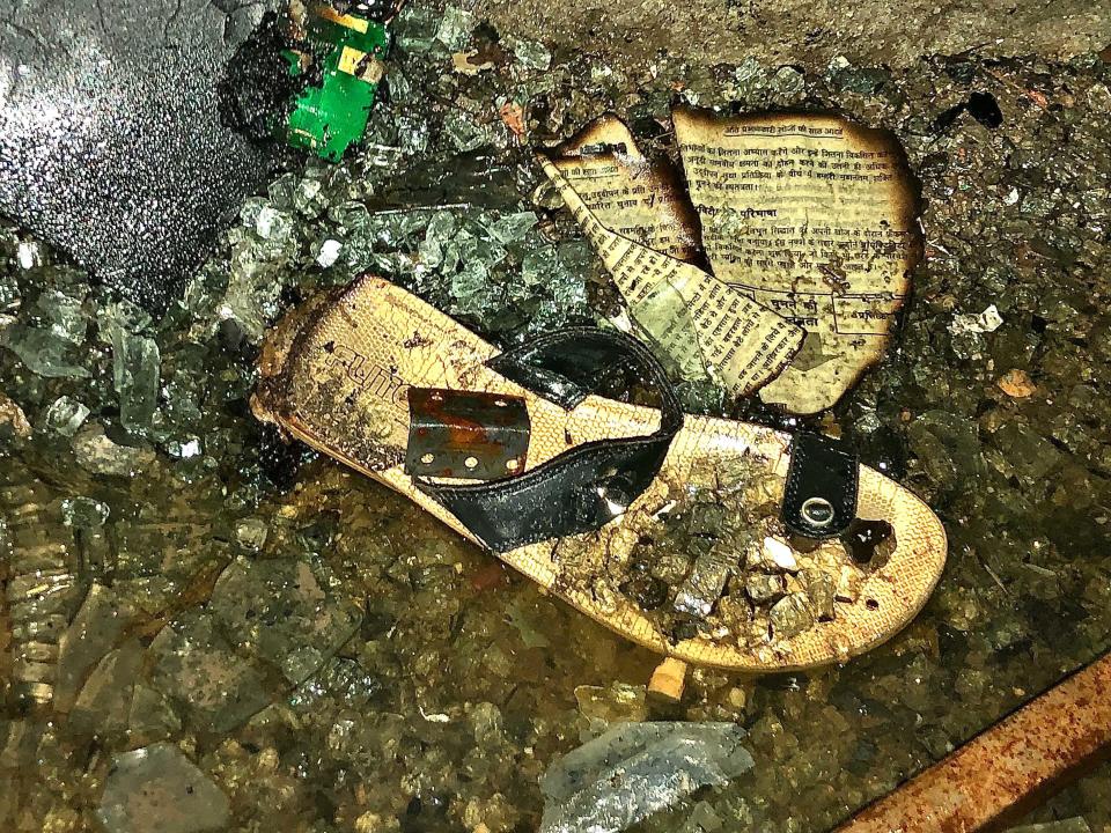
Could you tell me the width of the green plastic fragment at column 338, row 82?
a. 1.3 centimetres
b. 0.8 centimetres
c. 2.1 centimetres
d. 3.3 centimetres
d
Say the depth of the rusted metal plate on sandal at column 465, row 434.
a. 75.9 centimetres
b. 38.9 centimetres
b
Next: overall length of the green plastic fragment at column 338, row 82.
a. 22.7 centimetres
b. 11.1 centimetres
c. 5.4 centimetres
c
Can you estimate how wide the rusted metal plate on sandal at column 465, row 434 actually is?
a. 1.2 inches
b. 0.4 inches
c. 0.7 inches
a
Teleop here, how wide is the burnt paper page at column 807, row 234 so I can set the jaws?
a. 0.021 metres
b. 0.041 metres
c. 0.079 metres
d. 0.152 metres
c
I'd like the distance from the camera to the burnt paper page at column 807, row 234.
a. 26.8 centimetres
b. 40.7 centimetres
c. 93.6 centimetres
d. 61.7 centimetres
b
